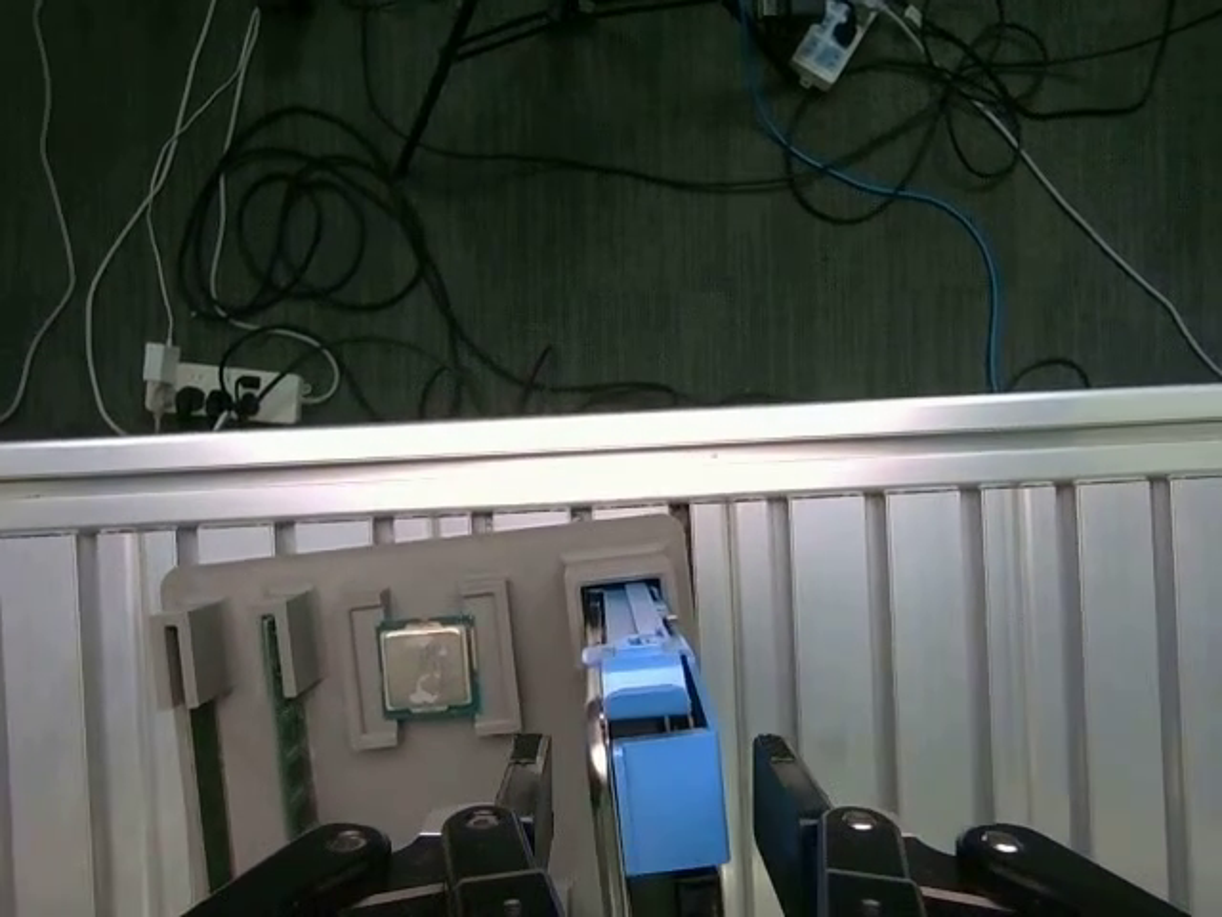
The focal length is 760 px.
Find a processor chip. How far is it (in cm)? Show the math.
Position in the image: (422, 665)
Edge pixels: (379, 671), (475, 664)
Size in pixels = √((475 - 379)² + (671 - 664)²) = 96 px
Real size ≈ 3.6 cm
Distance = focal length · real size / size in pixels = 760 · 3.6 / 96 = 28.5 cm
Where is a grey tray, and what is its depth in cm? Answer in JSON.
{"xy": [380, 566], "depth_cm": 29.7}
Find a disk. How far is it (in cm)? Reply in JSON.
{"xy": [642, 669], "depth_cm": 15.8}
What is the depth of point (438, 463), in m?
0.306
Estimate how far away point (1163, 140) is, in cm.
116.1
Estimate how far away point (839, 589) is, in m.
0.308
